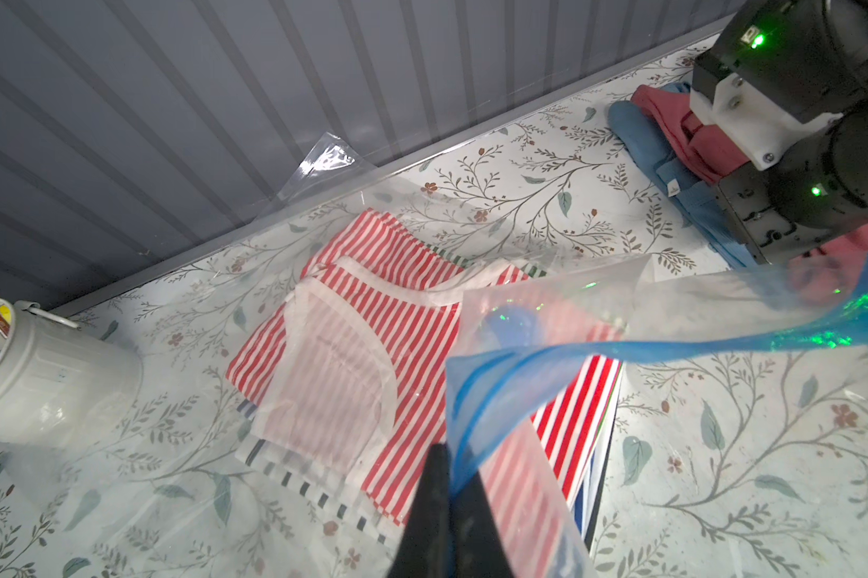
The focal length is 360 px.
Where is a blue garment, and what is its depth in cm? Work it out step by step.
Position in the image: (651, 151)
Endpoints: (612, 104), (751, 266)
Size in the image = √((751 − 612)² + (266 − 104)²) = 213 px
Actual size ≈ 20.7 cm
Depth = focal length × actual size / size in the image = 360 × 20.7 / 213 = 35.0 cm
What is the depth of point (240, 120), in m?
0.375
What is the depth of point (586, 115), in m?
0.434
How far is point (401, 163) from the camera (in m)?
0.448
